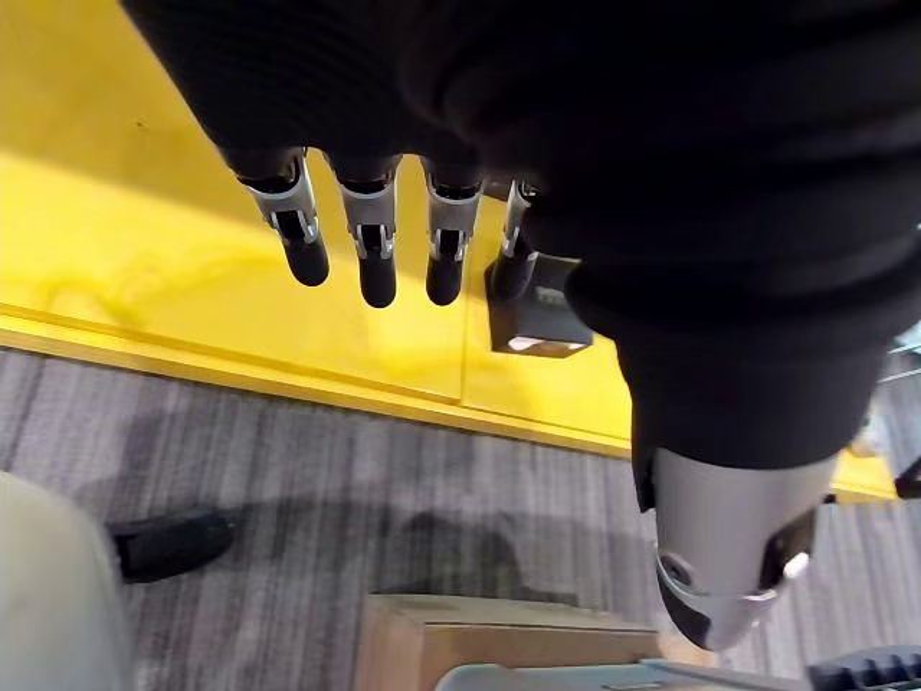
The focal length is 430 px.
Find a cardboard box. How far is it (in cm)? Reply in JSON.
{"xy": [418, 637], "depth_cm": 42.6}
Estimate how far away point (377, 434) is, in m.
0.597
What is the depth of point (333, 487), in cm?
55.5
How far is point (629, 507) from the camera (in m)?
0.741
